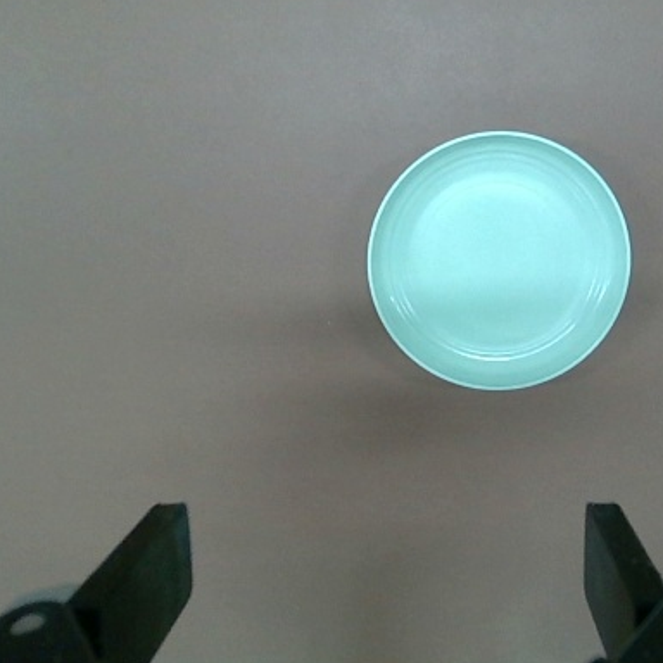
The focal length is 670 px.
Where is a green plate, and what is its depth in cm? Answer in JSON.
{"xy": [498, 261], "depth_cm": 52.0}
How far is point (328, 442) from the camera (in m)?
0.553
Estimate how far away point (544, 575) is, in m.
0.569
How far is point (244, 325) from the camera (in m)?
0.539
